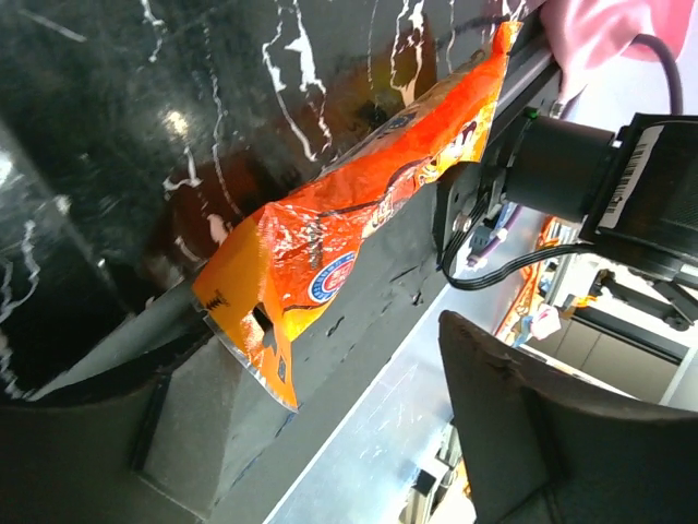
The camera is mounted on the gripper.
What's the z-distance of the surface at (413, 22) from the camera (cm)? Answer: 16.3
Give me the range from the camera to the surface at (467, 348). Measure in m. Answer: 0.120
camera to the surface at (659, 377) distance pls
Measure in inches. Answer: 164.8
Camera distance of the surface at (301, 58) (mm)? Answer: 124
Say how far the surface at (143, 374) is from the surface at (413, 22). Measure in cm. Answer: 15.4
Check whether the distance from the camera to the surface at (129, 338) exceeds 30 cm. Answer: No.
